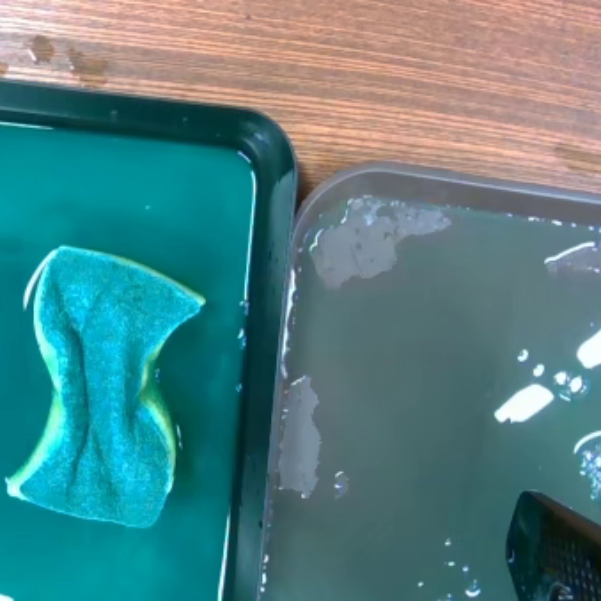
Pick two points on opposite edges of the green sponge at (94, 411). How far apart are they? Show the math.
True size ≈ 11.3 cm
Opposite edges: (77, 516), (121, 258)
Apparent size = √((121 − 77)² + (516 − 258)²) = 262 px
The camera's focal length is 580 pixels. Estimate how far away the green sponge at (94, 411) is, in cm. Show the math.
Depth = focal length × true size / apparent size = 580 × 11.3 / 262 = 25.0 cm
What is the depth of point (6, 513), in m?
0.271
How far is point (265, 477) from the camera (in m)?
0.273
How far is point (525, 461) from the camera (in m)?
0.314
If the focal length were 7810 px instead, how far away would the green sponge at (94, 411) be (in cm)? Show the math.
Depth = focal length × true size / apparent size = 7810 × 11.3 / 262 = 336.8 cm
